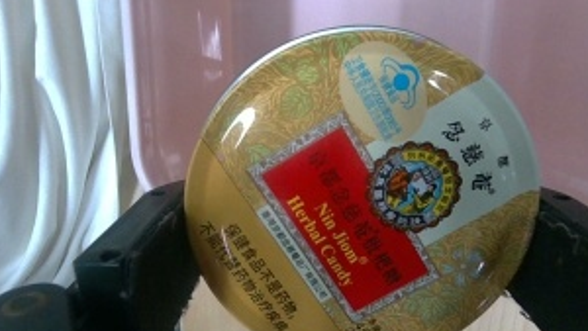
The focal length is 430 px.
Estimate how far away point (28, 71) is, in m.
0.236
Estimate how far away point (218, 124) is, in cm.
7.5
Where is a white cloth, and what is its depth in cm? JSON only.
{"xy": [0, 118], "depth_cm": 23.6}
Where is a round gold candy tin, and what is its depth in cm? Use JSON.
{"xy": [361, 192], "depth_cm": 7.7}
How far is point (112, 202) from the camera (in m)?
0.281
